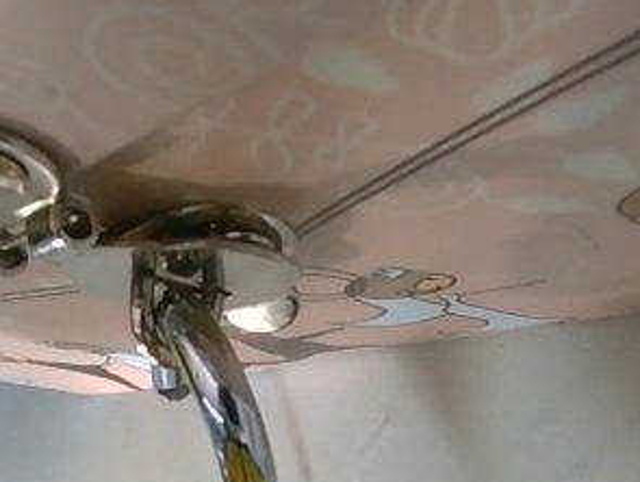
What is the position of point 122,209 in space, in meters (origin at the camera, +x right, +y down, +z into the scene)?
(-0.017, -0.003, 0.072)

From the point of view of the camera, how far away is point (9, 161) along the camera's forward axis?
6.1 cm

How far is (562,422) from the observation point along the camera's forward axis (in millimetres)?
104

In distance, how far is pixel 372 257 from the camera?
0.279 ft

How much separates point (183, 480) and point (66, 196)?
0.096 metres

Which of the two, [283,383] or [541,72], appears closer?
[541,72]

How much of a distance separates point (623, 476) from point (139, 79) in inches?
2.87

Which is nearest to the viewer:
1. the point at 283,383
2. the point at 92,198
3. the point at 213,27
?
the point at 213,27

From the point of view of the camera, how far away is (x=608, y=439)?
0.099 meters

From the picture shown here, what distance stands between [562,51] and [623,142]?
0.013m

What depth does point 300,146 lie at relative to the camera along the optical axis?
0.203ft

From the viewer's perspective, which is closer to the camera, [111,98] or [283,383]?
[111,98]

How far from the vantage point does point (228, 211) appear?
0.072 meters

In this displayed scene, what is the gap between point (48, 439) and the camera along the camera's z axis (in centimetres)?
18.9

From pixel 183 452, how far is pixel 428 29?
0.394 ft

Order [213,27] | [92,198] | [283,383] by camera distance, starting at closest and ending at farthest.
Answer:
[213,27]
[92,198]
[283,383]

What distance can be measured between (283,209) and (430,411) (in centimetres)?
5.5

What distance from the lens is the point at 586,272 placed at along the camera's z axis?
0.088m

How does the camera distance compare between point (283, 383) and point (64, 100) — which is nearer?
point (64, 100)

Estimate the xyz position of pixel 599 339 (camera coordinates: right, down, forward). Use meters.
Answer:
(0.033, 0.012, 0.104)

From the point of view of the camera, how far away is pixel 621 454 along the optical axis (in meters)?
0.098

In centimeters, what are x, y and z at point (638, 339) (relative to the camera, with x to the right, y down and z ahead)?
(3.6, 1.2, 10.1)
